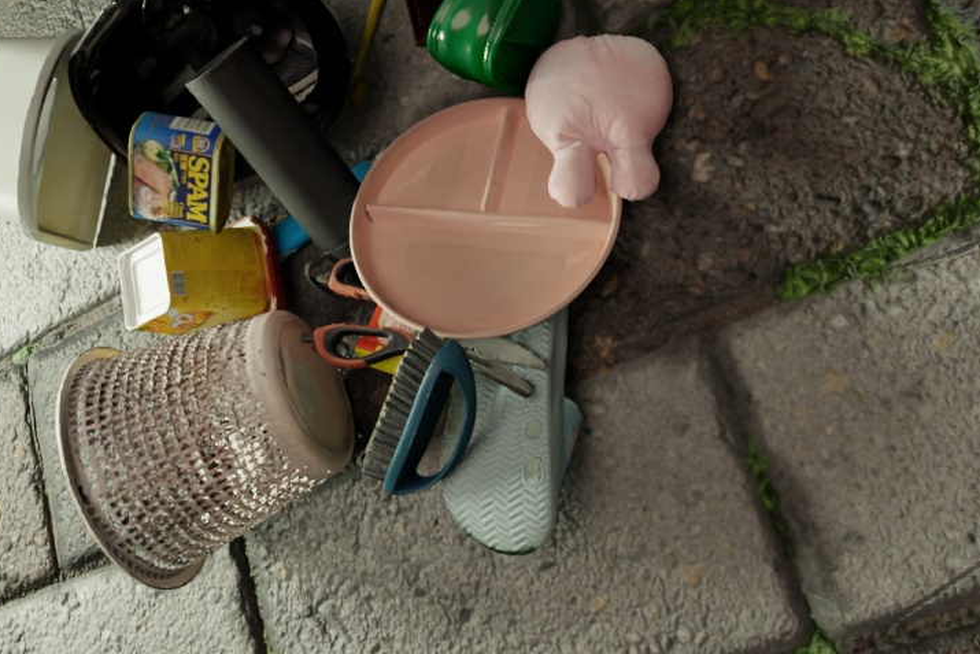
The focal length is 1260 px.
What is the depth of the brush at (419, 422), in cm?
97.7
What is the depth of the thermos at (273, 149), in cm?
109.4
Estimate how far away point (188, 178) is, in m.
1.105
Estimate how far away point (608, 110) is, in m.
0.990
